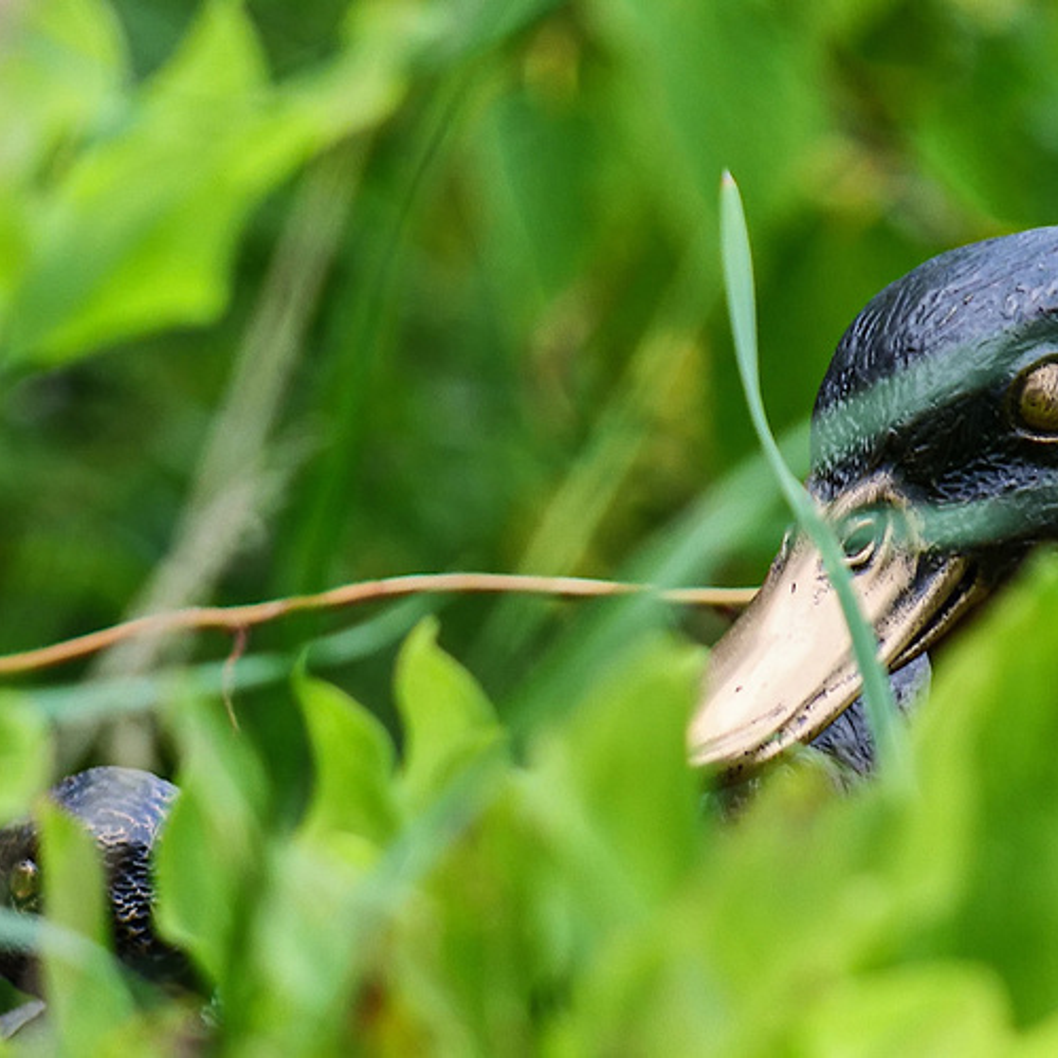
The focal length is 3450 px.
Compute the depth of the plant stem at (193,618) in camera coordinates. 960 mm from the camera.
From where this photo was taken, how far away is the broad green leaf at (1020,800)? 713 mm.
